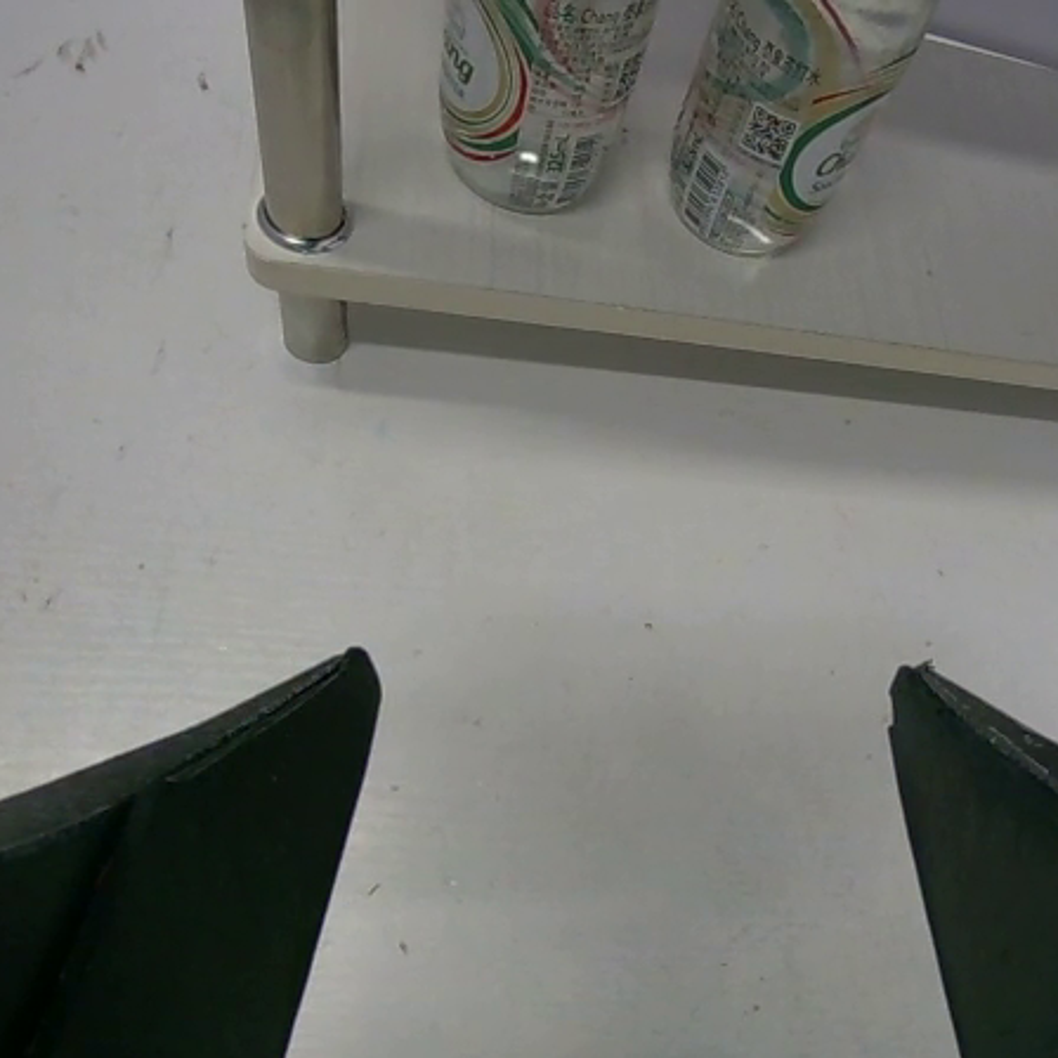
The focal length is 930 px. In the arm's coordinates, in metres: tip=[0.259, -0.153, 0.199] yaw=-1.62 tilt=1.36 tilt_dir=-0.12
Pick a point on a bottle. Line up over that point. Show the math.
Bottle: at (537, 76)
Spot straight below the gripper: (477, 861)
Gap right in the picture ~ -0.022 m, ignoring height (the point only appears right of the landing spot because of the viewpoint)
Gap up in the picture ~ 0.213 m
Picture right, in the arm's axes = (cos(yaw), sin(yaw)) = (cos(-1.62), sin(-1.62)) = (-0.049, -0.999)
Picture up, in the arm's axes = (-sin(yaw), cos(yaw)) = (0.999, -0.049)
Move = gap right * picture right + gap up * picture up = -0.022 * (-0.049, -0.999) + 0.213 * (0.999, -0.049) = (0.214, 0.012) m
Target = tip + move = (0.259, -0.153) + (0.214, 0.012) = (0.473, -0.141) m
Length of the move = sqrt(0.214**2 + 0.012**2) = 0.214 m
Lined up before moving (within 0.02 m)? 0.214 >= 0.02, so no
